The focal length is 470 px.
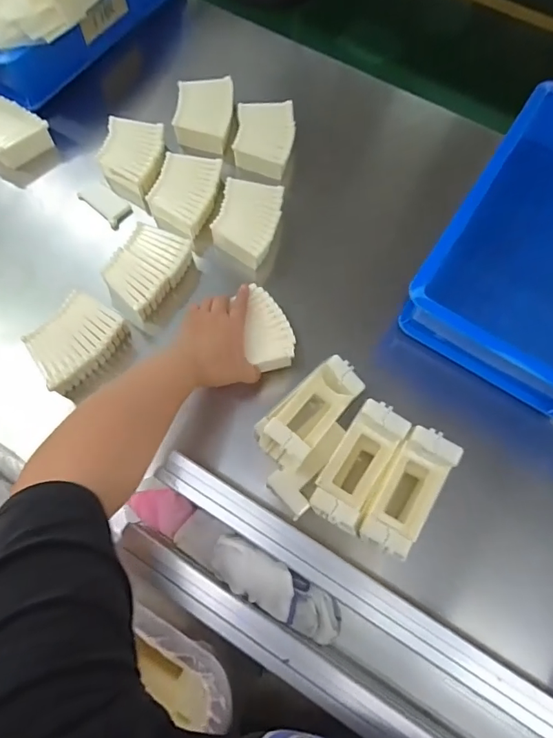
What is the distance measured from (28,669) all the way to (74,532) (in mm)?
88

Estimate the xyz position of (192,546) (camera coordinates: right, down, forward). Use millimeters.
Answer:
(-79, 166, 444)

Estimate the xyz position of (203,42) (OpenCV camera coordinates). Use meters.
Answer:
(-0.123, -0.546, 0.793)

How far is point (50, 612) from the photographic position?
0.221 meters

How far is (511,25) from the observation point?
6.962ft

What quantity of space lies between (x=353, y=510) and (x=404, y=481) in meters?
0.107

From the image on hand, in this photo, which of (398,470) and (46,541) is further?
(398,470)

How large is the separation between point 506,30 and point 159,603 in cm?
271.6

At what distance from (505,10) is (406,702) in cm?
269.1

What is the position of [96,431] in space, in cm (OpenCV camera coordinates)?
(-13.6, 4.7, 35.7)

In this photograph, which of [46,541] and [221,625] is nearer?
[46,541]

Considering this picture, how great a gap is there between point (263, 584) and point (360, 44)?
212.8cm

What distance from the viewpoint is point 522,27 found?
6.805ft

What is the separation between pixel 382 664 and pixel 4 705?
0.399 metres

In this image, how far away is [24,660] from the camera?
0.665 feet

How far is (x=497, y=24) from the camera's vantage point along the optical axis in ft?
7.124

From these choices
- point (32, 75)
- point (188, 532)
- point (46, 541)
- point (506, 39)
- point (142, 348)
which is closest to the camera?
point (46, 541)

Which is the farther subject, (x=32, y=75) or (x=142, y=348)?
(x=32, y=75)

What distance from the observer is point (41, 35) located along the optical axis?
2.148ft

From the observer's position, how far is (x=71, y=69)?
0.738 m

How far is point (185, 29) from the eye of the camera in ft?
2.976

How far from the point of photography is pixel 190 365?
0.475 m

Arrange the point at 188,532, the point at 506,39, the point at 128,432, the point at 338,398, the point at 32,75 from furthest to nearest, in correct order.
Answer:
the point at 506,39
the point at 32,75
the point at 338,398
the point at 188,532
the point at 128,432
